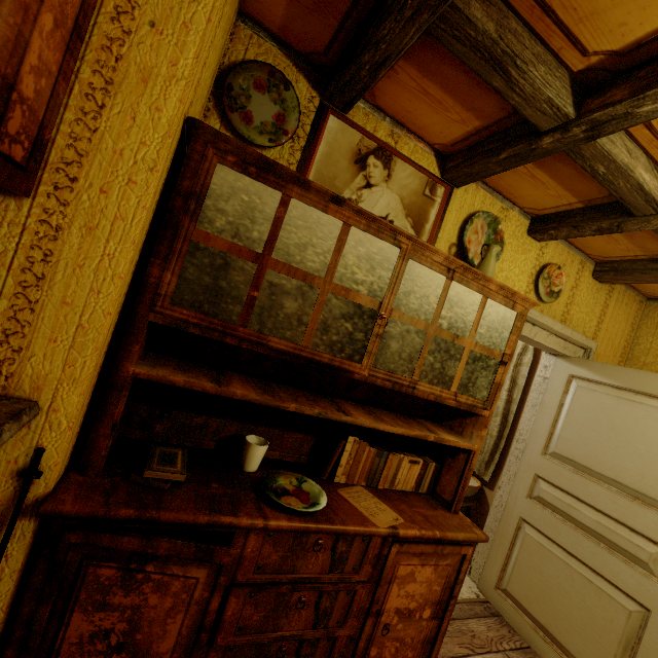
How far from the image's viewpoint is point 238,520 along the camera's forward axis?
116 centimetres

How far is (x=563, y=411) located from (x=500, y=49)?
2527 millimetres

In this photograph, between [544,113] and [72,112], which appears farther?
[544,113]

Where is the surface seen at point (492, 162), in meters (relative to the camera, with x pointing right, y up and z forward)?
(0.86, 0.87, 1.73)

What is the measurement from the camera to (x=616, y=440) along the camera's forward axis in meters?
2.26

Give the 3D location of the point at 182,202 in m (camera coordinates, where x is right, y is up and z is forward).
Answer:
(-0.49, 0.43, 1.11)

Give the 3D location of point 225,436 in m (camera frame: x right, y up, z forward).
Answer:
(-0.51, -0.53, 1.63)

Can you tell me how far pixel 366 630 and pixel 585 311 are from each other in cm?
278

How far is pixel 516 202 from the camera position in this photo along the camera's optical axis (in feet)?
7.34

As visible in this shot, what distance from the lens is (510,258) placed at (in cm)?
234

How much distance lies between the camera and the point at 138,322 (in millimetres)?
1109

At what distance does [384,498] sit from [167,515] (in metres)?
1.07

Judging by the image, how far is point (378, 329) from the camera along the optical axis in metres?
1.39

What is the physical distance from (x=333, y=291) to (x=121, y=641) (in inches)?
53.5

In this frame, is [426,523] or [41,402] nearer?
[41,402]

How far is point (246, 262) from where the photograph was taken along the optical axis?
1200 mm

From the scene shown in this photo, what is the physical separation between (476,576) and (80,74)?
394 cm

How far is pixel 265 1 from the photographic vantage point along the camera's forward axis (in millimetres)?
1400

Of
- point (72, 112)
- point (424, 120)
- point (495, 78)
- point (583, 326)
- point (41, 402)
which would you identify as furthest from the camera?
point (583, 326)

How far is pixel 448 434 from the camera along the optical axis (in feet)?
6.07

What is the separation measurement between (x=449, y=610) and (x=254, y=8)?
3.00 m

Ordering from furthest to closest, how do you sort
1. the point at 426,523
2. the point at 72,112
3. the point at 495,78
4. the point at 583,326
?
the point at 583,326
the point at 426,523
the point at 495,78
the point at 72,112

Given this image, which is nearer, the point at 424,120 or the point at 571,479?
the point at 424,120
